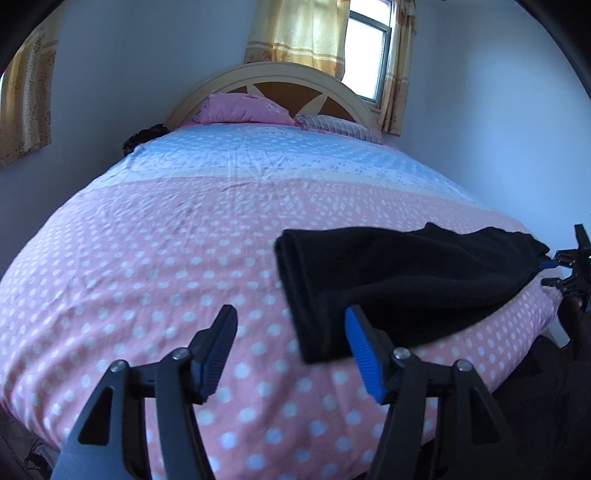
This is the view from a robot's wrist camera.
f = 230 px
Tell me the distance between the curved headboard located at (x=280, y=74) and point (x=429, y=212).
166.9 cm.
Tell me the distance between point (x=294, y=150) and the bed located at (x=147, y=258).
59.9 cm.
Tell me the distance between point (x=385, y=212) and point (x=392, y=109).
199.2 cm.
Tell me the distance between point (x=234, y=137) and point (x=423, y=314).
83.2 cm.
Is it more than 300 cm from the camera to the curved headboard located at (x=280, y=74)? Reply YES or NO.
NO.
Depth estimate for point (x=414, y=402), please.
4.8 cm.
Which has the larger distance to the camera, the bed located at (x=147, y=258) or point (x=385, y=212)?
Point (x=385, y=212).
How far away from the viewer does point (x=429, y=212) sit?
40.7 cm.
